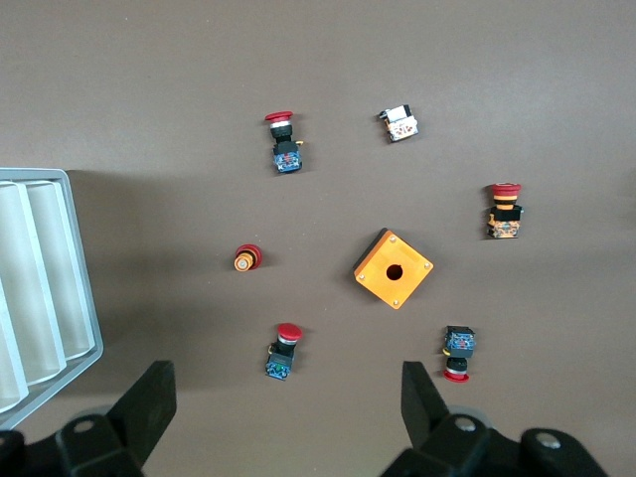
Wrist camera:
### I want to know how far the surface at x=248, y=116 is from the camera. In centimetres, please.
about 52.6 centimetres

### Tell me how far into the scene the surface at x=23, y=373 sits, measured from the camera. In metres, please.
about 0.443 metres

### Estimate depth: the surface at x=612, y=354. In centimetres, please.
about 58.8 centimetres

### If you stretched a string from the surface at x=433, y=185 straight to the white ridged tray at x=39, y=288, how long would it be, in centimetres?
about 53.3 centimetres

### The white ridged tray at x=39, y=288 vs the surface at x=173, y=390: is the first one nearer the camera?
no

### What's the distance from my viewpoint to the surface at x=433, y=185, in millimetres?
about 542 millimetres

